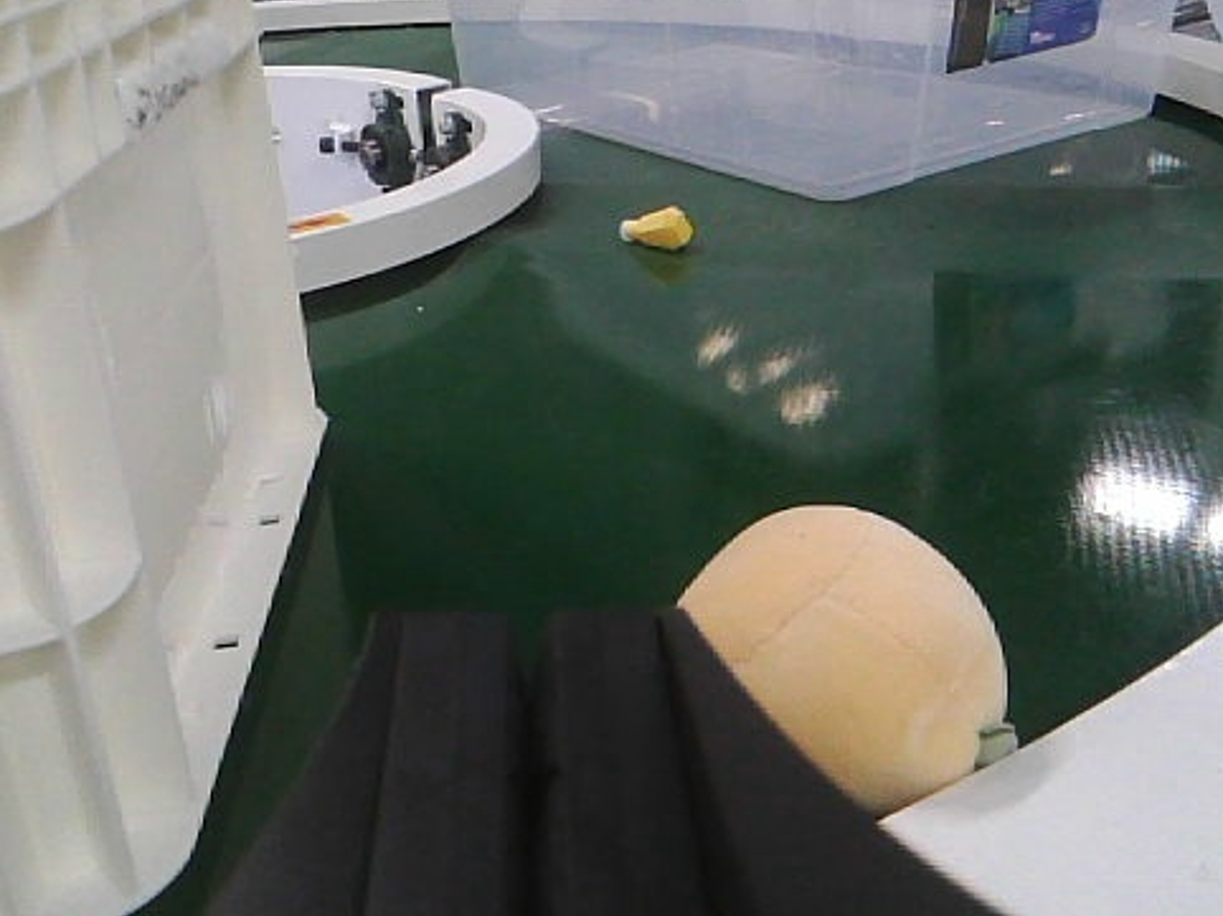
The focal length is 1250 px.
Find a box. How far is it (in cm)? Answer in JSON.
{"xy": [823, 34], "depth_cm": 78.0}
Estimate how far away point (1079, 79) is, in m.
0.909
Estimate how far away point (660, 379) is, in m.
0.585
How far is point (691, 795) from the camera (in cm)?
8.8
